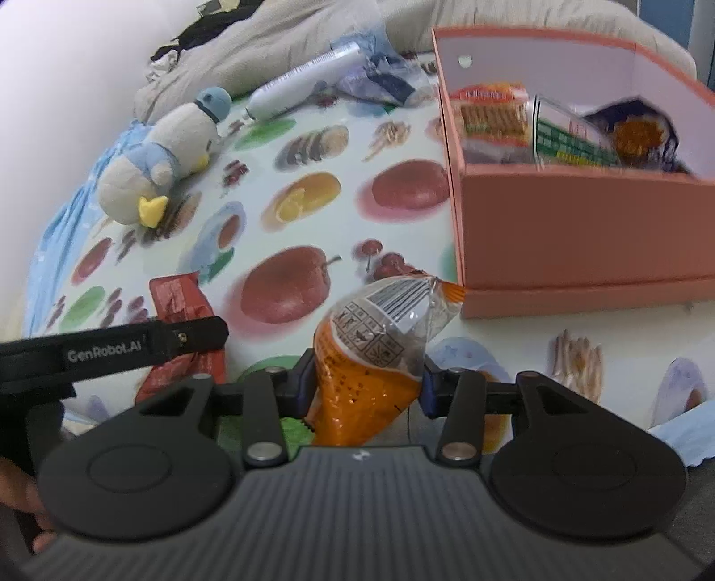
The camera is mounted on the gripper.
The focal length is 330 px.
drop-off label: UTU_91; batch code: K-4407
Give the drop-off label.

The drop-off label is UTU_91.

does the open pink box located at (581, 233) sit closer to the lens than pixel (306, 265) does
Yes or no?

Yes

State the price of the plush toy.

The photo doesn't show what the plush toy cost, so I can't tell.

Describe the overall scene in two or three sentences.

A black gripper holds an orange and white packet above a pale cloth printed with fruit. An open pink box with several packages inside stands on the right, and a red packet lies on the left. A plush toy and a white cylindrical object are near the back edge of the cloth.

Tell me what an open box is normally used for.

It is normally used for holding and storing things.

